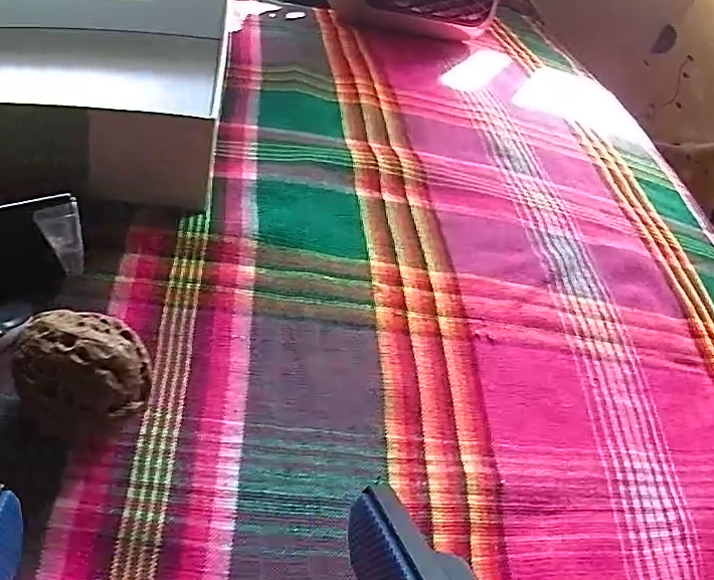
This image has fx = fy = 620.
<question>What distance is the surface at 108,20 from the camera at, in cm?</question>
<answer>27.3</answer>
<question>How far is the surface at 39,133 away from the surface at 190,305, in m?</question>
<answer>0.071</answer>
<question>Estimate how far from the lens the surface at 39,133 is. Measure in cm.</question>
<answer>16.4</answer>
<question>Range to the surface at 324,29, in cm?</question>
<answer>34.5</answer>
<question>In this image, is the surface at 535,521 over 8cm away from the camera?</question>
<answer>Yes.</answer>
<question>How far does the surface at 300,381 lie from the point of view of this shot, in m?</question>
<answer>0.158</answer>
